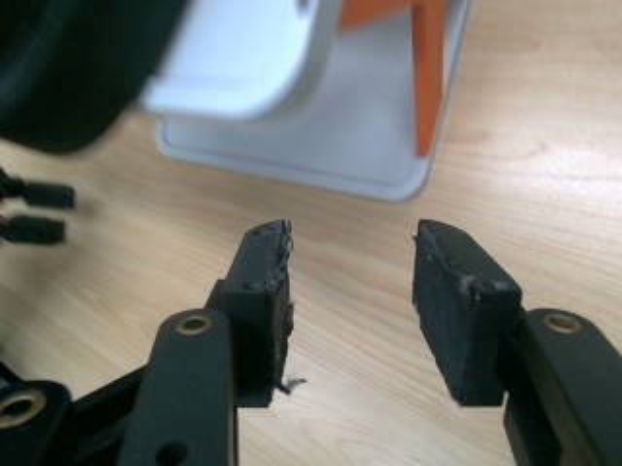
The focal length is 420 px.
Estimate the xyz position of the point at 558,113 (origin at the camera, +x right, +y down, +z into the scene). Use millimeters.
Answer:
(142, -69, 238)

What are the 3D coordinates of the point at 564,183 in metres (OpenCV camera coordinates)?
(0.143, -0.028, 0.235)

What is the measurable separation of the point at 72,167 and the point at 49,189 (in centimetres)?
7.6

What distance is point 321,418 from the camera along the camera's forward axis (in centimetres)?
29.4

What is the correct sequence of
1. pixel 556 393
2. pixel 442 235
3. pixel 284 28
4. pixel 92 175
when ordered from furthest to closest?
pixel 92 175 > pixel 284 28 > pixel 442 235 > pixel 556 393

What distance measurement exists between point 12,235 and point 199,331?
0.337m

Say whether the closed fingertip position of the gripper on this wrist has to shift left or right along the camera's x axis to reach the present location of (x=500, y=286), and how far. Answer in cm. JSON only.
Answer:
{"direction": "right", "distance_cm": 2.2}

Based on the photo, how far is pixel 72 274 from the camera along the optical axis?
0.431 metres

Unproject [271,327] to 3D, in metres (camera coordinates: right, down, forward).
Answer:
(-0.007, 0.017, 0.076)

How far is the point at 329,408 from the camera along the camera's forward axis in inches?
11.51

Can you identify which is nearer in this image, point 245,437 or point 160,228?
point 245,437

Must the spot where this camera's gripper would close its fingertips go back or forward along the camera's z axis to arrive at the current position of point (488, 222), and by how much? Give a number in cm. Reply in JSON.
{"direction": "forward", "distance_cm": 14.0}

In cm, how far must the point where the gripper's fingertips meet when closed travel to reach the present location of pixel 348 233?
18.2

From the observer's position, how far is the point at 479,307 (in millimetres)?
72

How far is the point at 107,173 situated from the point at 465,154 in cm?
33.2

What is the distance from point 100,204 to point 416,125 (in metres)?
0.322

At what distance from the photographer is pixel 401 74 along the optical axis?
0.273 metres

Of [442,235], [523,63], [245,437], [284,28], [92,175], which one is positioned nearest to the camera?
[442,235]

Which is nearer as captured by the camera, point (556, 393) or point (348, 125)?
point (556, 393)

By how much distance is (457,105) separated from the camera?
265 millimetres

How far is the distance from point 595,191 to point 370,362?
6.62 inches

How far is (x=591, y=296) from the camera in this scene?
0.738 ft

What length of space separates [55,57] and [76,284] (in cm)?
36.0

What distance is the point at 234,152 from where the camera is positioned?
0.334 m

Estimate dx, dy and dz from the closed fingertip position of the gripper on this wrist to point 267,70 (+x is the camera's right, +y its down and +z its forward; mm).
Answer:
(-23, -53, 8)

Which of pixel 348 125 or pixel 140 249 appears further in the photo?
pixel 140 249

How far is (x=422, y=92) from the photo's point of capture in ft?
0.727
